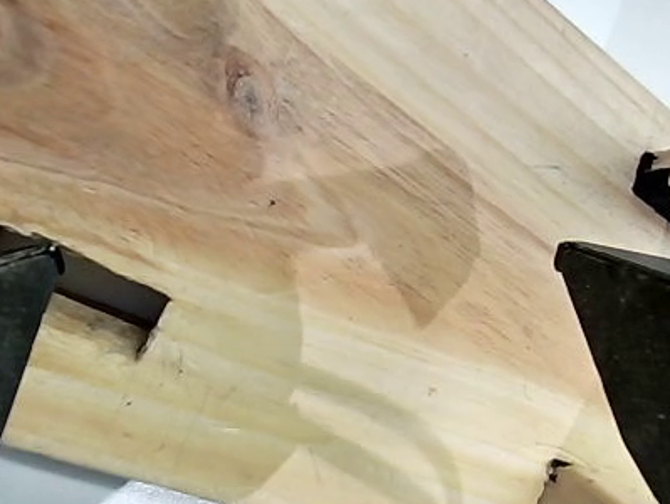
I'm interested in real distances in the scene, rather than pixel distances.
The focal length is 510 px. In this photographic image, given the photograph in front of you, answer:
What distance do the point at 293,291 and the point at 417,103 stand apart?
0.168 feet

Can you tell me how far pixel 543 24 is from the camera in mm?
131

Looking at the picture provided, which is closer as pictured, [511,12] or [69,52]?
[69,52]

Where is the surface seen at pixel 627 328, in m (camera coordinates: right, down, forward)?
(0.044, 0.011, 0.082)

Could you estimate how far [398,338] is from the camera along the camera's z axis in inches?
4.61

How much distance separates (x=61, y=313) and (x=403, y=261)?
0.233ft

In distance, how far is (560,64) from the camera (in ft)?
0.440

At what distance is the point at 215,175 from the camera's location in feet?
0.315

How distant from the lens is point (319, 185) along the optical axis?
0.348 feet

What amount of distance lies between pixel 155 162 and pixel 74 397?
0.044 meters

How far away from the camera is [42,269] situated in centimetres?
8.0

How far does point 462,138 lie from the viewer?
0.122 m

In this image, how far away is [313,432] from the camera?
112 millimetres

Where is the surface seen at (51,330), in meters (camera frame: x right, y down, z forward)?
(-0.049, 0.014, 0.086)

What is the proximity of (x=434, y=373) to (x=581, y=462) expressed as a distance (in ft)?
0.179

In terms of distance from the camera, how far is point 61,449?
0.089 m

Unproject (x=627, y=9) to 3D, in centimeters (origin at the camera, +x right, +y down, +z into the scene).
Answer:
(11.4, -9.5, 20.7)

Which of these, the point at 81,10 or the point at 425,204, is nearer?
the point at 81,10

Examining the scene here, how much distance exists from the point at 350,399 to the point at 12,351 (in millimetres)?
66

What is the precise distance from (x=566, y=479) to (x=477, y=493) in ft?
0.091
